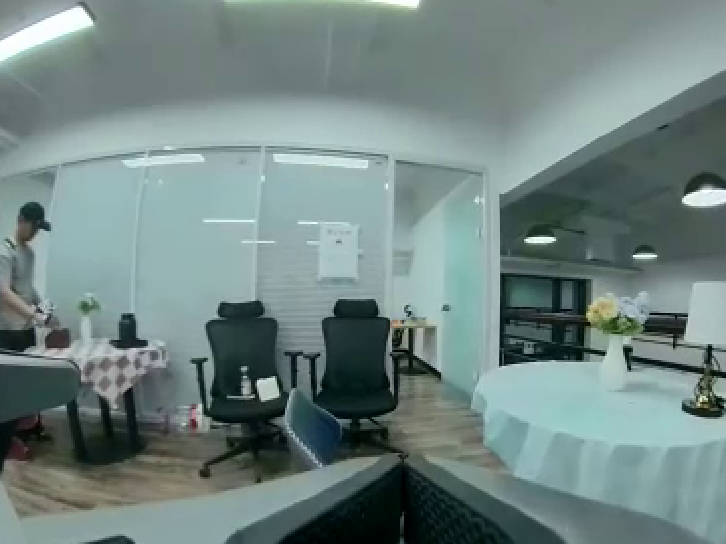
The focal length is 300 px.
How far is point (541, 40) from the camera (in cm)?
201.6
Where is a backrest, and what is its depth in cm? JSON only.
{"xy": [355, 333], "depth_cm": 223.2}
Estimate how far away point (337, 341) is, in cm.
219.1
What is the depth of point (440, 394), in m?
3.392
